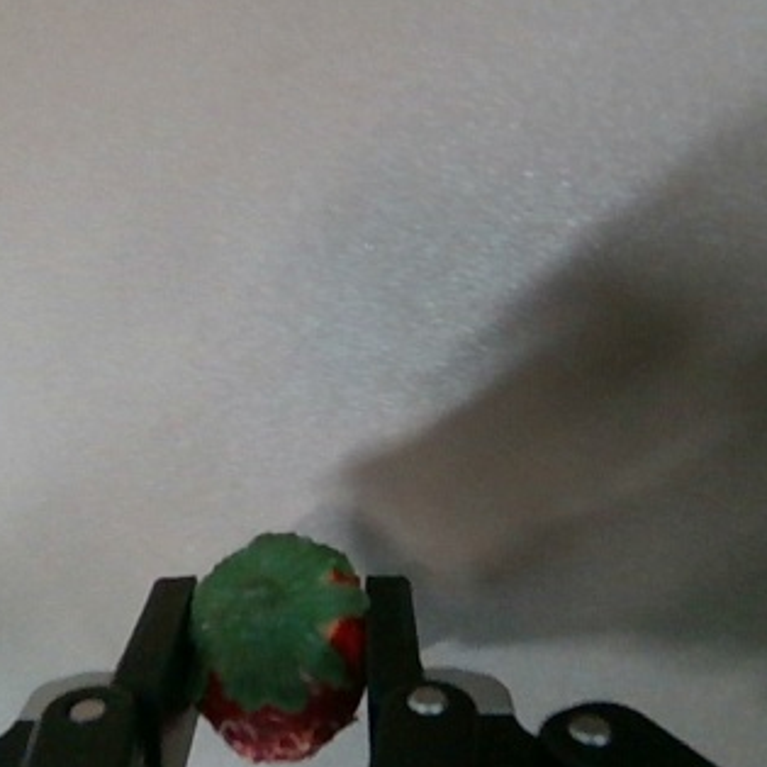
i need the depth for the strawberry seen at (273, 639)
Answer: The range from the camera to the strawberry seen at (273, 639) is 0.130 metres.
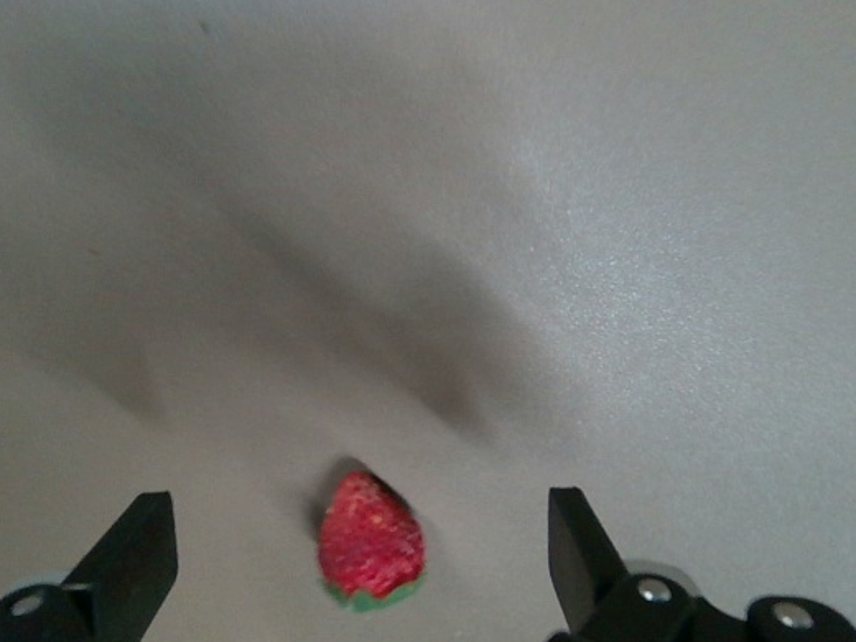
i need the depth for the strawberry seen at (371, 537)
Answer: The range from the camera to the strawberry seen at (371, 537) is 0.178 metres.
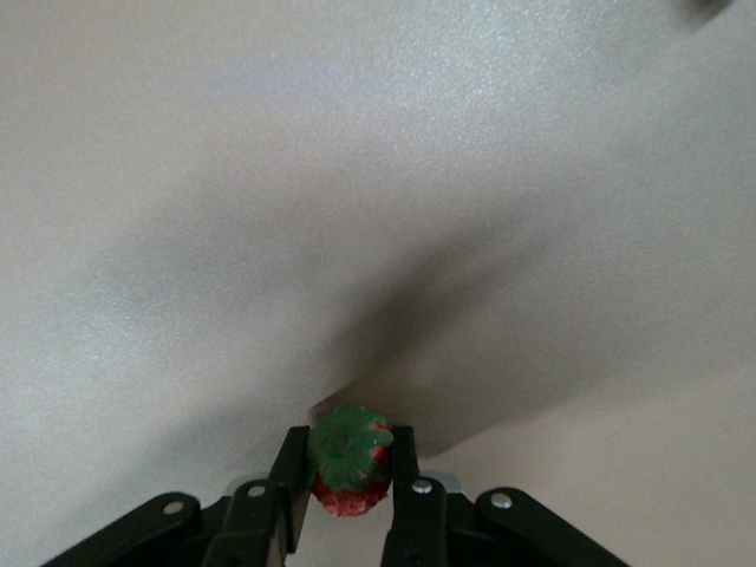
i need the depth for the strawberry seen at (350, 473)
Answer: The range from the camera to the strawberry seen at (350, 473) is 0.131 metres.
